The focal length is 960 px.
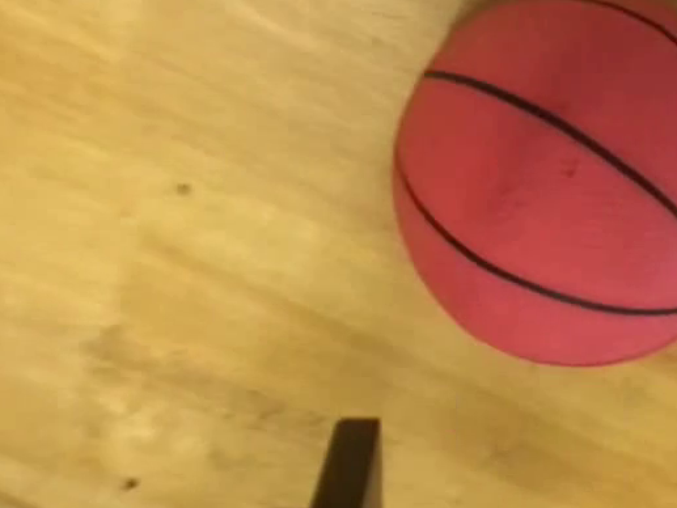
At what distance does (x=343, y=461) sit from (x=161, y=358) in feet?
0.913

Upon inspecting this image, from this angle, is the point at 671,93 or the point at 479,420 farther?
the point at 479,420

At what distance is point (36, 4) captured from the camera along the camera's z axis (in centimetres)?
36.1

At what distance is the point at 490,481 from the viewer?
0.409 meters

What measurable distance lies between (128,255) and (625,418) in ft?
0.697

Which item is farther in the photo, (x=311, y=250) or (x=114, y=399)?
(x=114, y=399)

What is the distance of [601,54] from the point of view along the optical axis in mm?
261

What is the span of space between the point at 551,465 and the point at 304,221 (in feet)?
0.489

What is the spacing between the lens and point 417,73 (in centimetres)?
35.1

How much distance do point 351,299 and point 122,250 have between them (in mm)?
91

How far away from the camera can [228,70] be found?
1.178 feet

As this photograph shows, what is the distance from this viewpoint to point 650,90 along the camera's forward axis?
0.844 ft

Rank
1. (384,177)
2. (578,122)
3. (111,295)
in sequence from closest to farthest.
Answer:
(578,122), (384,177), (111,295)

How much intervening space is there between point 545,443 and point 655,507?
2.34 inches

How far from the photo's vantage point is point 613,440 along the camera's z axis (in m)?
0.394

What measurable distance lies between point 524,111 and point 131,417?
23.7 centimetres

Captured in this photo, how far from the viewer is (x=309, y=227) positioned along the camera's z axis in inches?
14.86

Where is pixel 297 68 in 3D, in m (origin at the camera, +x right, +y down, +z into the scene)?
(-0.014, -0.066, 0.355)

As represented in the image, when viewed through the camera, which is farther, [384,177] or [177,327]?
[177,327]

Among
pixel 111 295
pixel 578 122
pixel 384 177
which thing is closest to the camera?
pixel 578 122

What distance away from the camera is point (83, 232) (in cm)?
39.1

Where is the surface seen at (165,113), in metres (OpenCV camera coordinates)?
(-0.062, -0.051, 0.368)

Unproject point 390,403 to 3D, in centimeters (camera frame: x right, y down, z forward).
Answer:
(2.2, 6.3, 40.2)
